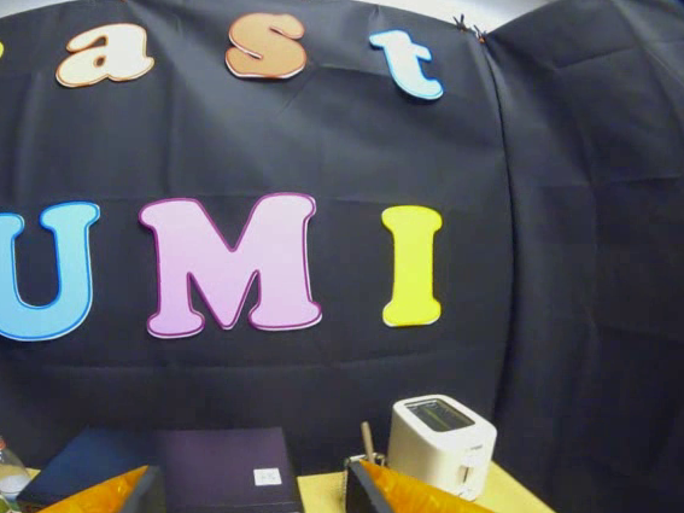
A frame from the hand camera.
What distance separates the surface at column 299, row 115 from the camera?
Depth: 80.4cm.

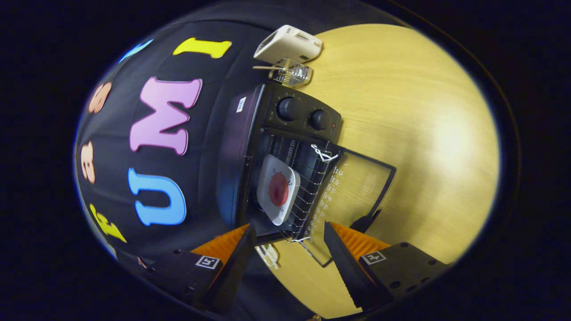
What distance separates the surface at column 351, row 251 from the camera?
Depth: 7.9cm.

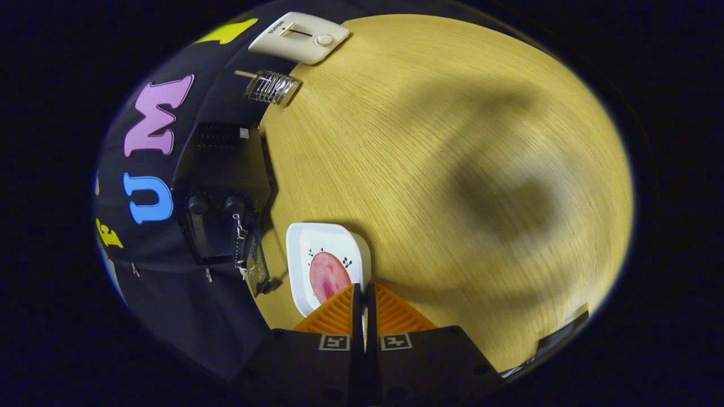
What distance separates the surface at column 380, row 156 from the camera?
Depth: 16.7cm.

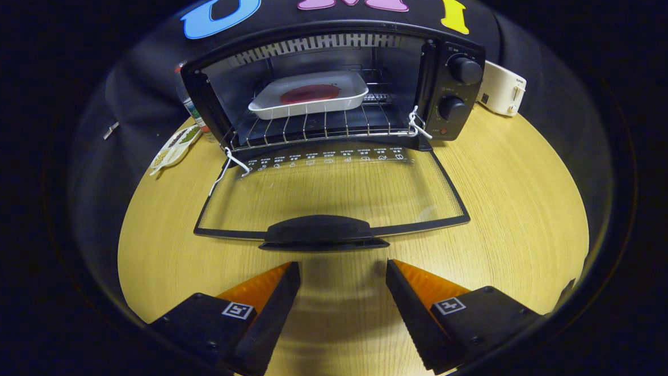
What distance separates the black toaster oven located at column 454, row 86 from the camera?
Depth: 13.9cm.

